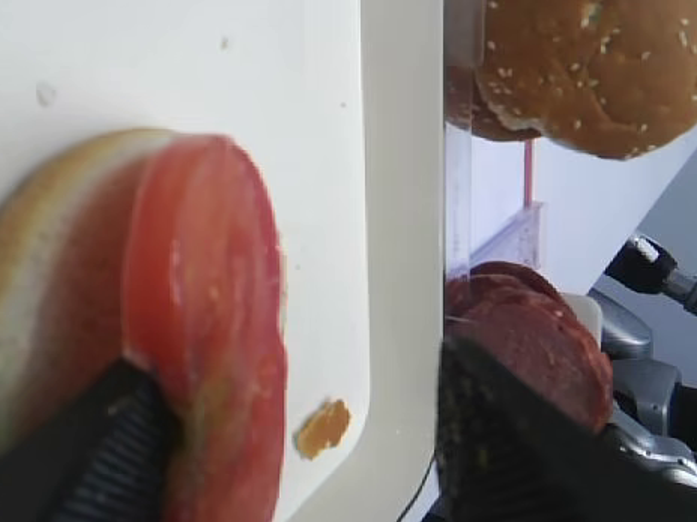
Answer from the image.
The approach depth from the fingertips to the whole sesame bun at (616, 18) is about 12 cm.
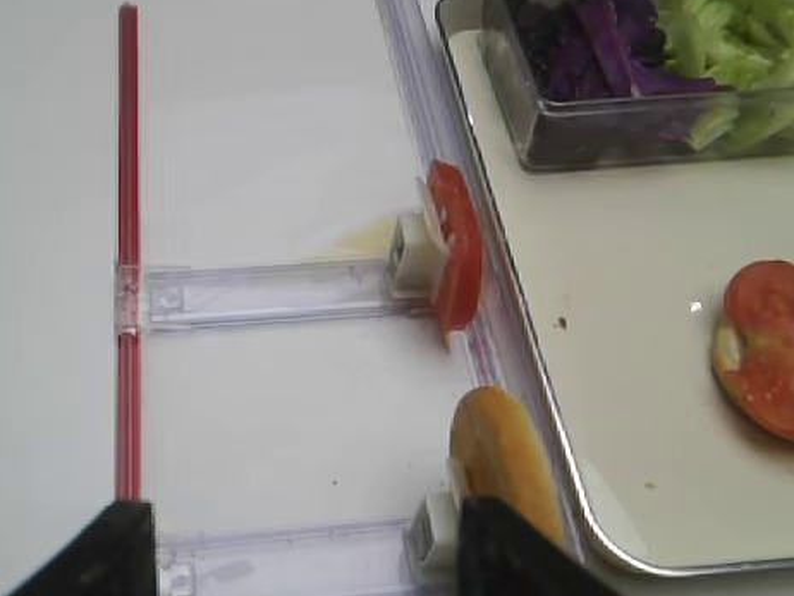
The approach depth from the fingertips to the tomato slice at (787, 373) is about 24 cm.
